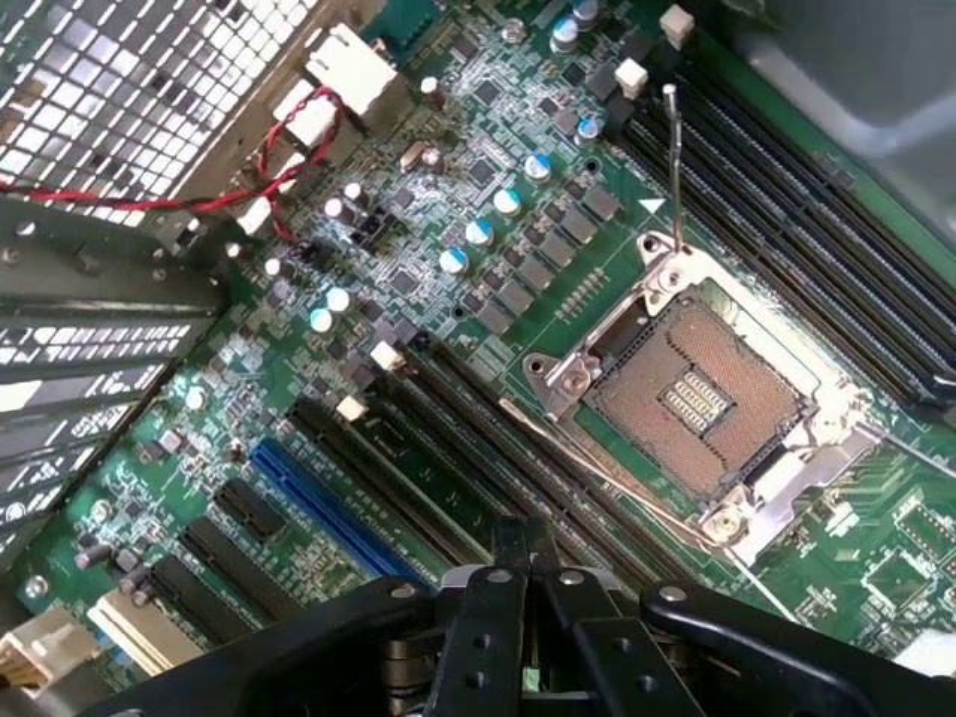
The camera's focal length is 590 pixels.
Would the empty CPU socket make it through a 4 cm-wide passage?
nope
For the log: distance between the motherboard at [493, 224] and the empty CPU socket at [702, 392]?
about 9 cm
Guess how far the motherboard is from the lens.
about 20 cm
